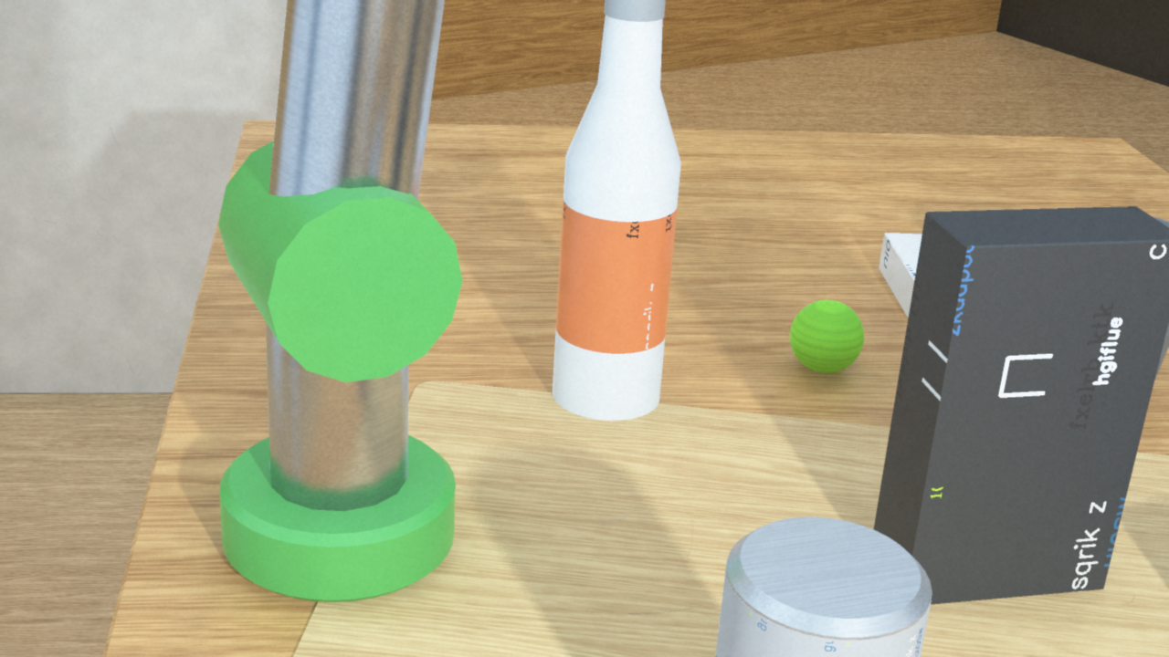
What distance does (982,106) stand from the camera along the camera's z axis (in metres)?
3.891

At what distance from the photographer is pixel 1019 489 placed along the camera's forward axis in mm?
669

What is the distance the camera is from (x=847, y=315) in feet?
2.880

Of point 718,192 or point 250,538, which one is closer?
point 250,538

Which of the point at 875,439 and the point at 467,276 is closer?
the point at 875,439

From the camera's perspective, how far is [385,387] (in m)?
0.650

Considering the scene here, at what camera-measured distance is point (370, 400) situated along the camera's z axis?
0.646m

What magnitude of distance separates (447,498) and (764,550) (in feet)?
0.722

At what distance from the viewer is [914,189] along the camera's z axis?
1.205 m

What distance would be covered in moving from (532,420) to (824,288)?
10.92 inches

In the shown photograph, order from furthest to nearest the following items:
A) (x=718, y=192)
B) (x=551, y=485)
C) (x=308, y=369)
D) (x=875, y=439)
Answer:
1. (x=718, y=192)
2. (x=875, y=439)
3. (x=551, y=485)
4. (x=308, y=369)

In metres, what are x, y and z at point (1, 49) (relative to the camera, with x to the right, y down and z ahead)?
(-0.763, -0.365, 2.002)

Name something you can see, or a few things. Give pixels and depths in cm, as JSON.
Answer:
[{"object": "ball", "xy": [826, 336], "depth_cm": 87.2}, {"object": "box", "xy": [1023, 396], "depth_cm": 64.7}]

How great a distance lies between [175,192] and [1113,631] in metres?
1.674

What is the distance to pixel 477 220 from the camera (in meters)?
1.088

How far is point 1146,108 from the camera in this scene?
3.968 m

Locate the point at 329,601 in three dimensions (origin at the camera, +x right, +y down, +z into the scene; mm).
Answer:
(-110, 118, 660)

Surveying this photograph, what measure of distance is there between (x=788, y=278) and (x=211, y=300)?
0.376 m
